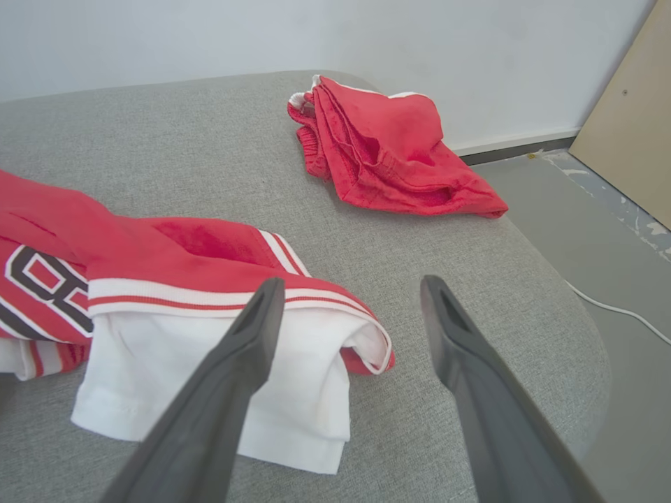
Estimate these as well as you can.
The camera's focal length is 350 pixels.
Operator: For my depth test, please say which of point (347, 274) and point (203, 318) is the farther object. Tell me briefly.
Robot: Point (347, 274) is farther.
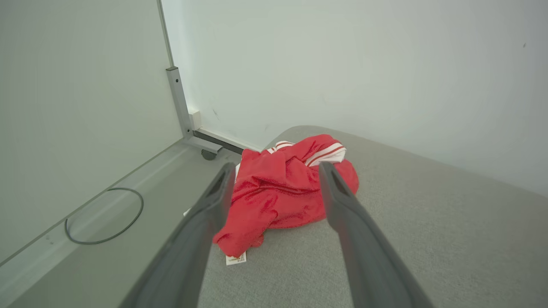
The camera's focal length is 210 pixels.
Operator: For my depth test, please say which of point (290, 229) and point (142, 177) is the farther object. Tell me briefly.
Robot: Point (142, 177) is farther.
